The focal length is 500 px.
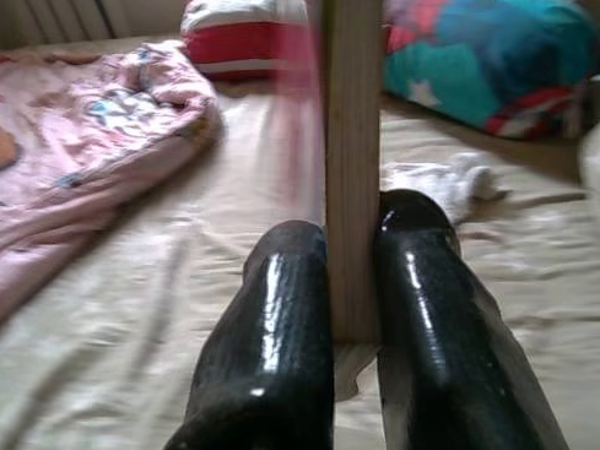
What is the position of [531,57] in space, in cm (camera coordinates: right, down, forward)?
(31.4, -22.8, 65.1)

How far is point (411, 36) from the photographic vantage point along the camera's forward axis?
0.778m

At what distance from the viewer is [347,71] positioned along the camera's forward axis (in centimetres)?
8.1

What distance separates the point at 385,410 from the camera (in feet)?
0.240

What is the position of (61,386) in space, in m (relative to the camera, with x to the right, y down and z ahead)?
(-0.245, 0.167, 0.511)

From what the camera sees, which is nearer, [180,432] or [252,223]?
[180,432]

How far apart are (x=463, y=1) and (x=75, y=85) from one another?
2.669 ft

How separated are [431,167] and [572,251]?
9.12 inches

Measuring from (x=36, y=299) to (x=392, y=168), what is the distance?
1.691 feet

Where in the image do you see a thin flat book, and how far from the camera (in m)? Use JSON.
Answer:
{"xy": [352, 135], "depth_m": 0.081}

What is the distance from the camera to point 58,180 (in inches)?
29.00

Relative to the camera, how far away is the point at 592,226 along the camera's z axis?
58.5 centimetres

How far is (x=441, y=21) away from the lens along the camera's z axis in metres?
0.742

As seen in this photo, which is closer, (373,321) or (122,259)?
(373,321)

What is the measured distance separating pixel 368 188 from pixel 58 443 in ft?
1.626

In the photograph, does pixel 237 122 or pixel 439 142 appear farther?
pixel 237 122

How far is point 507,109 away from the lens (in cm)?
69.8

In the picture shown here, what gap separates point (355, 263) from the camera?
8.0 centimetres
